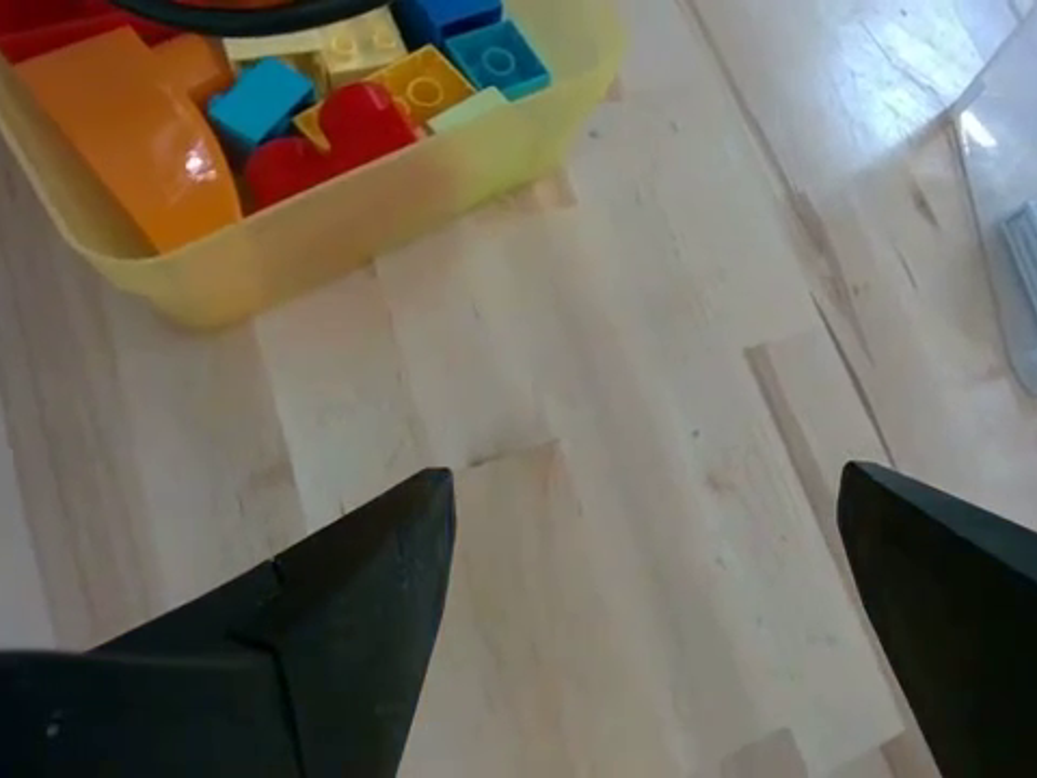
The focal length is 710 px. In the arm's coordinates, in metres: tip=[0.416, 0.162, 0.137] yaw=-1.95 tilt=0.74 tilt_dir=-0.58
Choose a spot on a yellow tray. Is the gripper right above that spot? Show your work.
Yellow tray: at (286, 249)
Going straight down, the gripper lands at: (556, 586)
Offset right in the image ~ -0.094 m
Offset up in the image ~ 0.098 m
Image right, in the arm's axes = (cos(yaw), sin(yaw)) = (cos(-1.95), sin(-1.95)) = (-0.370, -0.929)
Image up, in the arm's axes = (-sin(yaw), cos(yaw)) = (0.929, -0.370)
Move = offset right * image right + offset up * image up = -0.094 * (-0.370, -0.929) + 0.098 * (0.929, -0.370) = (0.126, 0.051) m
Target = tip + move = (0.416, 0.162) + (0.126, 0.051) = (0.542, 0.213) m
Distance to move = sqrt(0.126**2 + 0.051**2) = 0.136 m
Lined up (within 0.02 m)? 0.136 >= 0.02, so no
